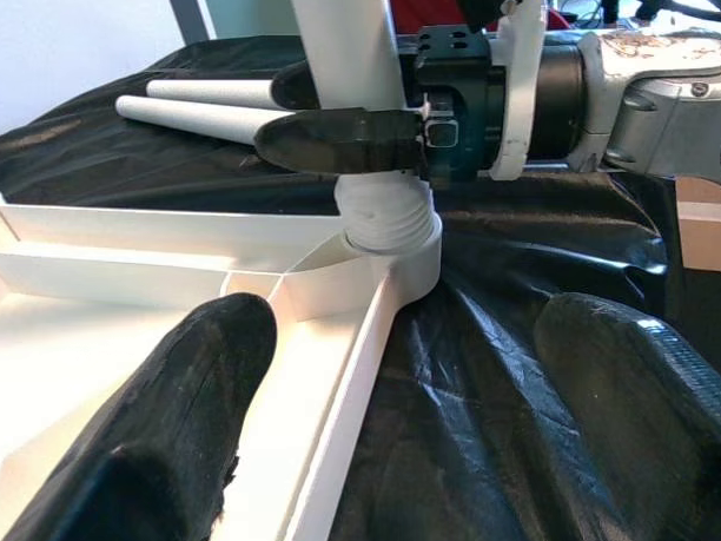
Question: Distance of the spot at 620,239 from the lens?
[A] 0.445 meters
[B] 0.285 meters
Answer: [B] 0.285 meters

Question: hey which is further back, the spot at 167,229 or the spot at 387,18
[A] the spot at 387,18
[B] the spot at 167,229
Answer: [B] the spot at 167,229

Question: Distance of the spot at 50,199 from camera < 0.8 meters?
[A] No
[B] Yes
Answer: [B] Yes

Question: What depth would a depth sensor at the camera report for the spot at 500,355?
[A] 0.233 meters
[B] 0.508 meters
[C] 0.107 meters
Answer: [A] 0.233 meters

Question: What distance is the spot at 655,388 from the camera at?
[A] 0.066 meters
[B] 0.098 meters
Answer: [A] 0.066 meters

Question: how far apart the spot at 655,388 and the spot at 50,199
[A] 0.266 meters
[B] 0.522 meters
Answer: [B] 0.522 meters

